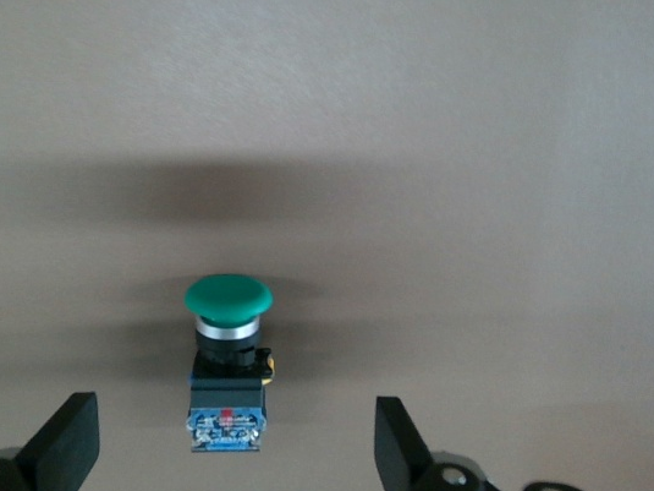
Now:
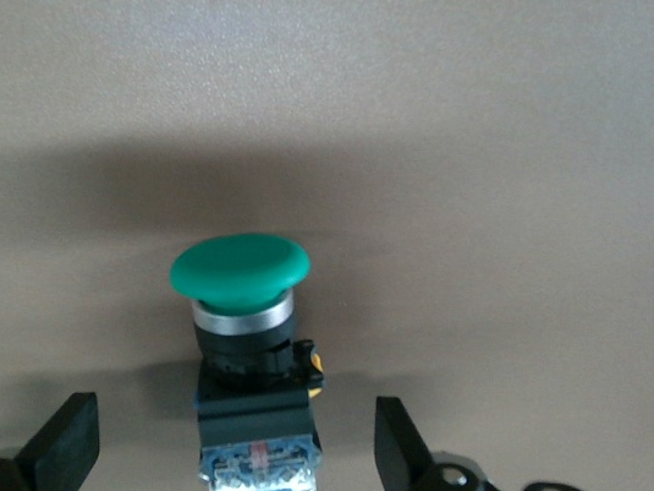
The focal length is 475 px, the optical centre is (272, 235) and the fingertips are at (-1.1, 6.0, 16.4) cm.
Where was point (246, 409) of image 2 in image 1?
[221, 387]
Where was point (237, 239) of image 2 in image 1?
[230, 277]
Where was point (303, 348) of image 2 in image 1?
[263, 353]
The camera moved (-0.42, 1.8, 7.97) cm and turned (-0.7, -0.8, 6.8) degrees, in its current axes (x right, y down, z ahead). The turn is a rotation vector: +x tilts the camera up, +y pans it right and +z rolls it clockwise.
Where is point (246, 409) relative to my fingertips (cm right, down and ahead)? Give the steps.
In image 1: (221, 387)
Lens distortion: small
Corrected for the turn = (221, 387) rotated by (0.7, 0.8, -6.8) degrees = (246, 385)
Shift in y = 385 - 409 = -24 px
Pixels from centre = 385 - 235 = 150 px
Depth = (focal length × move down - pixels from centre × move ahead) / shift = (475 × 1.8 - 150 × 7.97) / (-24) = (855 - 1195.5) / (-24) = -340.5 / (-24) = 14.2 cm
Right of the camera = (x - centre x) × depth / focal length = (246 - 272) × 14.2 / 475 = -0.8 cm
Down from the camera = (y - centre y) × depth / focal length = (409 - 235) × 14.2 / 475 = 5.2 cm
Offset = (right, down, depth) - fingertips = (-0.8, 5.2, 14.2) - (-1.1, 6.0, 16.4) = (0.3, -0.8, -2.2) cm
Would the fingertips close on that exact spot? yes
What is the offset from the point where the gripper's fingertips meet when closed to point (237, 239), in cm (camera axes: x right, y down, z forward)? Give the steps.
In image 1: (230, 277)
Lens distortion: small
Corrected for the turn = (230, 277) rotated by (0.7, 0.8, -6.8) degrees = (242, 275)
Shift in y = 275 - 239 = 36 px
Pixels from centre = 275 - 235 = 40 px
Depth = (focal length × move down - pixels from centre × move ahead) / shift = (475 × 1.8 - 40 × 7.97) / 36 = (855 - 318.8) / 36 = 536.2 / 36 = 14.9 cm
Right of the camera = (x - centre x) × depth / focal length = (237 - 272) × 14.9 / 475 = -1.1 cm
Down from the camera = (y - centre y) × depth / focal length = (239 - 235) × 14.9 / 475 = 0.1 cm
Offset = (right, down, depth) - fingertips = (-1.1, 0.1, 14.9) - (-1.1, 6.0, 16.4) = (0.0, -5.9, -1.5) cm
Would the fingertips close on that exact spot? no
